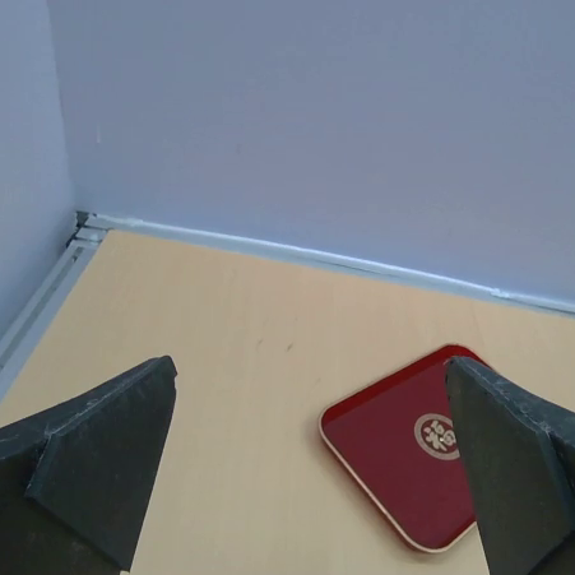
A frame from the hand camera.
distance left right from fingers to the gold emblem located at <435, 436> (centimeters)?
11.5 cm to the right, roughly.
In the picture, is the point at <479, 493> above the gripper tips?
No.
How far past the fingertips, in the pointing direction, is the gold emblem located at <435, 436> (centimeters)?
The gold emblem located at <435, 436>: 14.3 cm.
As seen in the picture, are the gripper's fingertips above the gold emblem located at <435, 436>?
Yes.
